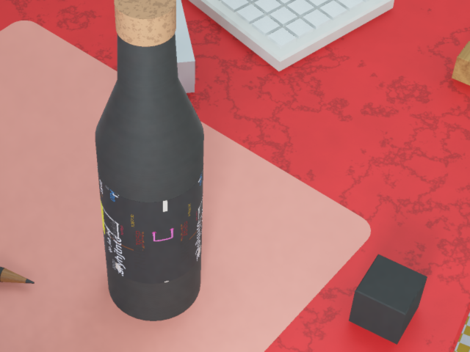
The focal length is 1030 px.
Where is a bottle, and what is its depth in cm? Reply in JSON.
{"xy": [150, 169], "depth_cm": 54.5}
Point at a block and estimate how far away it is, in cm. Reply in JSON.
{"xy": [387, 298], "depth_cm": 62.5}
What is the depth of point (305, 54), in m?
0.819
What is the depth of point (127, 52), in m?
0.507
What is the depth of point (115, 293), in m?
0.644
